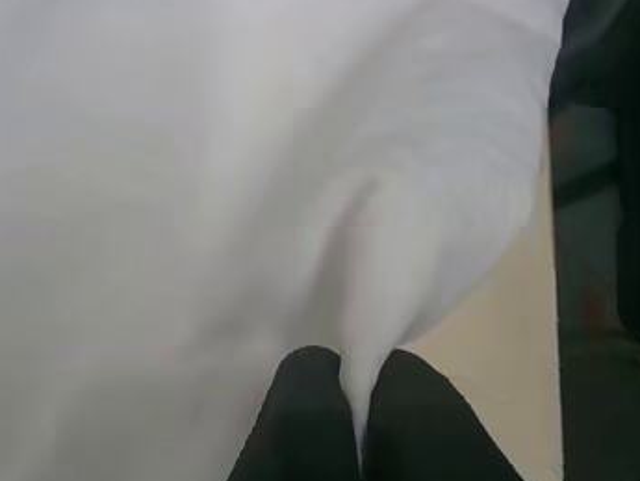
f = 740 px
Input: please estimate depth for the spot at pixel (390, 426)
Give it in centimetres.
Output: approx. 7.2 centimetres
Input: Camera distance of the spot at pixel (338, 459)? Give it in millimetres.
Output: approx. 66 millimetres
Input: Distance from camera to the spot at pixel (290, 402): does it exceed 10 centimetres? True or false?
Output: false
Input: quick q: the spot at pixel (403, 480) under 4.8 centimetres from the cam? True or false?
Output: false
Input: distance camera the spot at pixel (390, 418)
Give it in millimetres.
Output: approx. 73 millimetres
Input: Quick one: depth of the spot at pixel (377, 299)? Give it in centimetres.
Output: approx. 8.4 centimetres
